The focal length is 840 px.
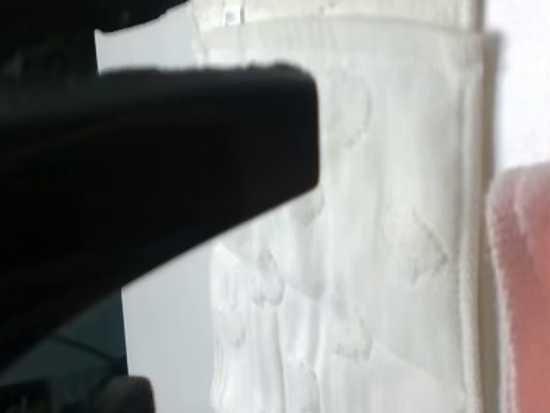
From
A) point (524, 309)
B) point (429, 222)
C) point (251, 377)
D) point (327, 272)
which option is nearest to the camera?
point (524, 309)

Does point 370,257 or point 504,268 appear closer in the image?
point 504,268

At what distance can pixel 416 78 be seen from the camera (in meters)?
0.27

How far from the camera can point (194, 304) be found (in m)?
0.54

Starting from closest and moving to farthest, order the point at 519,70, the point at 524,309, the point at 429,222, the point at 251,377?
the point at 524,309 → the point at 519,70 → the point at 429,222 → the point at 251,377

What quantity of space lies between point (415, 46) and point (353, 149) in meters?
0.06

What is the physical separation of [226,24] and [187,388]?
0.895 feet

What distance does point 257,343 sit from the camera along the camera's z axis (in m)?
0.42

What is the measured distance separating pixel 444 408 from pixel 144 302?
0.43 m

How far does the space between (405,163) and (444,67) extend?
39 mm

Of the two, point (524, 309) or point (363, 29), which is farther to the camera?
point (363, 29)

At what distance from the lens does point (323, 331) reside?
1.145ft

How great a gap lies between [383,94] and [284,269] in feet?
0.39

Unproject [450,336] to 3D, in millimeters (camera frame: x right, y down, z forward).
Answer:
(56, 42, 266)

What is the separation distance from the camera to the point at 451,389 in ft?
0.89

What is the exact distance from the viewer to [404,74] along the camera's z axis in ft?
0.91

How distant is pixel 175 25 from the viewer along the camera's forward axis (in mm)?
501

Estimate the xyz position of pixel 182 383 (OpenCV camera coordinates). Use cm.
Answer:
(-6.4, 12.2, 59.5)

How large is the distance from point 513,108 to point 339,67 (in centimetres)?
10.1

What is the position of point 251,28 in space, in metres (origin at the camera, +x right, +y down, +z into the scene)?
(-0.011, -0.083, 0.392)

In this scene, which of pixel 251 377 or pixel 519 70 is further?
pixel 251 377

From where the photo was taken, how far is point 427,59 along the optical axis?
264 millimetres

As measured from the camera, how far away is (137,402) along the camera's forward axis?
10.8 centimetres
